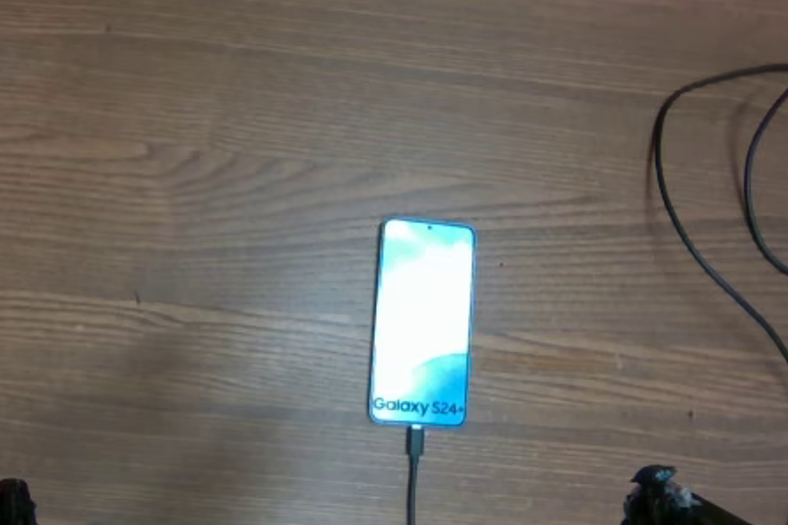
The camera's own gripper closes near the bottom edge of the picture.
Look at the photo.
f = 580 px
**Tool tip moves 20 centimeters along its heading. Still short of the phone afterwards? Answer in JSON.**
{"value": true}

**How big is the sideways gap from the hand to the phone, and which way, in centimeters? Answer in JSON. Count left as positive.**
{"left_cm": -8.6}

